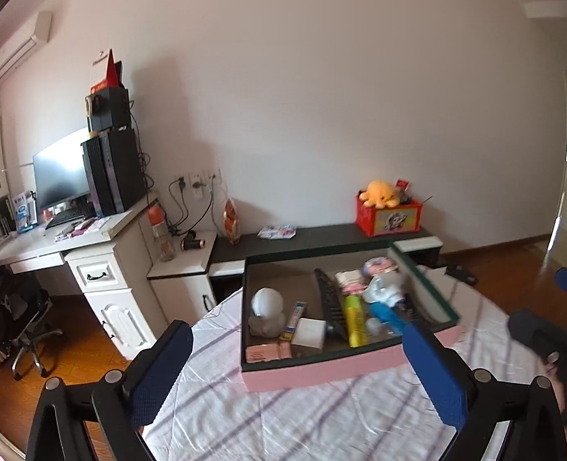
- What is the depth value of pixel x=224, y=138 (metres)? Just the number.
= 1.22
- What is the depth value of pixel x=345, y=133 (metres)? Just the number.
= 1.27
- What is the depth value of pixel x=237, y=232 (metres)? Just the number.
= 1.34
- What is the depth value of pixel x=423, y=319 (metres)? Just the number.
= 0.34
